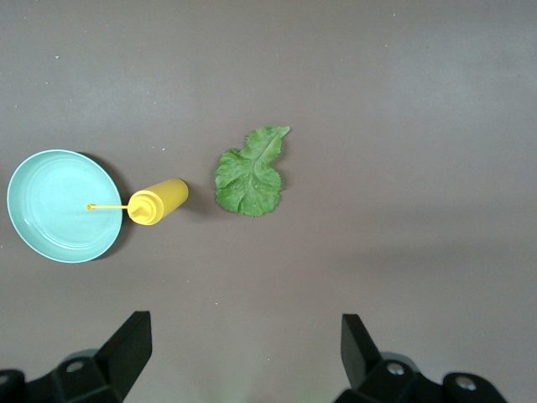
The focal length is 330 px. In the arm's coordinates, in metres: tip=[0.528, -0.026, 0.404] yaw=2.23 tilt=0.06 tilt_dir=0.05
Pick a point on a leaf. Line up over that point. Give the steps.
Leaf: pixel (248, 184)
Where the gripper would land: (270, 199)
Error right in the picture ≈ -0.036 m
Error up in the picture ≈ 0.027 m
Picture right, in the arm's axes = (cos(yaw), sin(yaw)) = (cos(2.23), sin(2.23)) = (-0.612, 0.790)
Picture up, in the arm's axes = (-sin(yaw), cos(yaw)) = (-0.790, -0.612)
Move = error right × picture right + error up × picture up = -0.036 × (-0.612, 0.790) + 0.027 × (-0.790, -0.612) = (0.001, -0.045) m
Target = tip + move = (0.528, -0.026) + (0.001, -0.045) = (0.529, -0.071) m
Distance to move = √(0.001² + (-0.045)²) = 0.045 m
Lined up before moving (within 0.02 m)? 0.045 ≥ 0.02, so no
